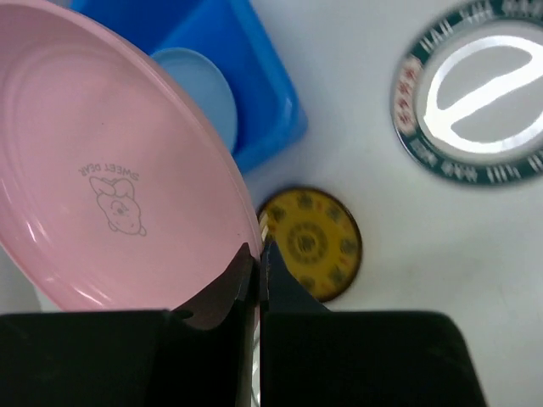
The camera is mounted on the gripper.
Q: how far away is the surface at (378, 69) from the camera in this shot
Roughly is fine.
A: 37 centimeters
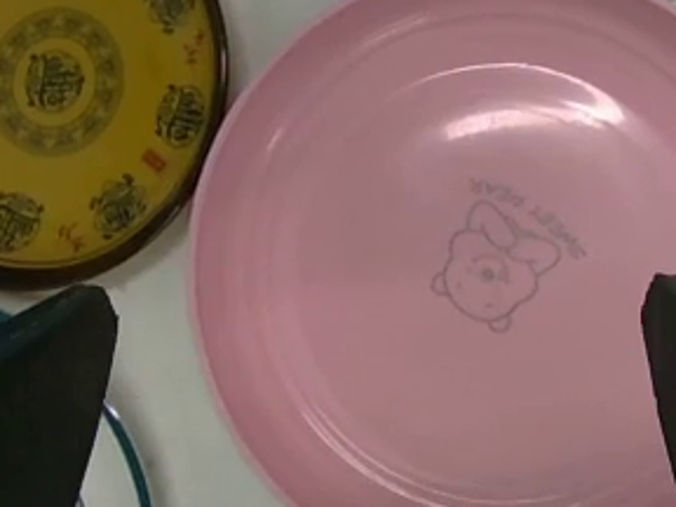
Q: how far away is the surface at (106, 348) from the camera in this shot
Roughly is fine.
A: 15 centimeters
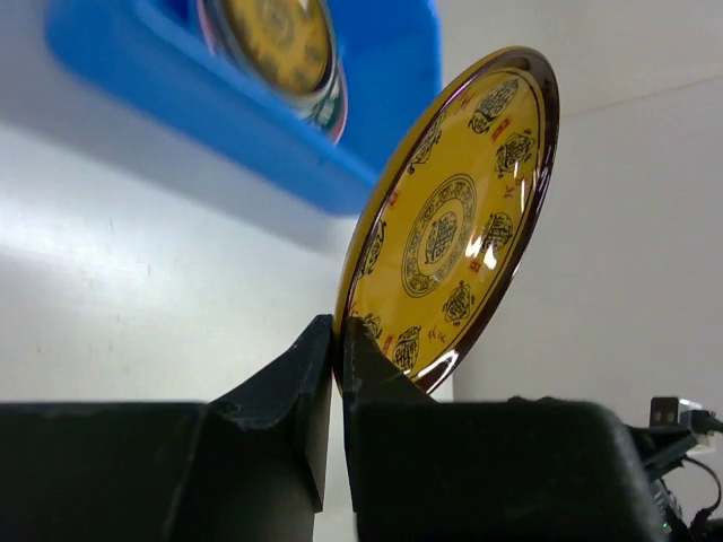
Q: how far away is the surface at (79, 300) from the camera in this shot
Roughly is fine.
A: 29 centimeters
